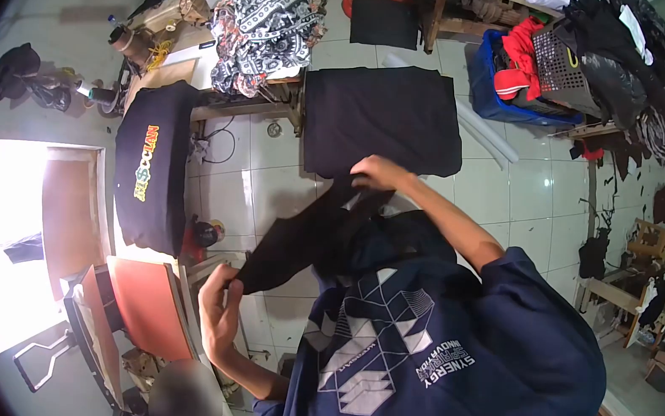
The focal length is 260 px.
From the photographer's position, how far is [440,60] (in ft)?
4.441

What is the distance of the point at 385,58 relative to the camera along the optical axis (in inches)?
52.98

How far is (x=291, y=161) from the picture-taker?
1.499 m

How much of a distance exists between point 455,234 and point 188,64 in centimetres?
104.5

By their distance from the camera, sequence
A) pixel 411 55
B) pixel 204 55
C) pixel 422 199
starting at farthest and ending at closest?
pixel 411 55
pixel 204 55
pixel 422 199

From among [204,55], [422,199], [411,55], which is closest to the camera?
[422,199]

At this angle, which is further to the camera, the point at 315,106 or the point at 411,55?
the point at 411,55

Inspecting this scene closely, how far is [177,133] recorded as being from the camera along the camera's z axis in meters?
0.737

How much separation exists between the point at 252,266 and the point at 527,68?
1257mm

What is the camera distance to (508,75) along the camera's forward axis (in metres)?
0.891

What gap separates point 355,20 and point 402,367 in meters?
1.805

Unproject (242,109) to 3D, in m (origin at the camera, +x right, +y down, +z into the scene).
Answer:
(-0.480, -0.512, 1.236)

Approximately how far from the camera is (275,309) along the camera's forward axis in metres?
1.625

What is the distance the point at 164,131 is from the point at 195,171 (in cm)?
90.7

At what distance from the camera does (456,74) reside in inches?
52.85

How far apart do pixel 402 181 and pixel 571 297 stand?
2293 millimetres

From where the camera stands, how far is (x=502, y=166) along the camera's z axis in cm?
135.9

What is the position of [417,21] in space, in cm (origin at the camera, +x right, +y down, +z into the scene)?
(53.7, -123.1, 131.4)

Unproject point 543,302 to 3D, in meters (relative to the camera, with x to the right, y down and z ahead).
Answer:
(0.236, 0.109, 0.205)

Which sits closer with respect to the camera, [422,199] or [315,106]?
[422,199]

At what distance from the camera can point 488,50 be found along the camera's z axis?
0.971 m

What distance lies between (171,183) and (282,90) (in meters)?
0.652
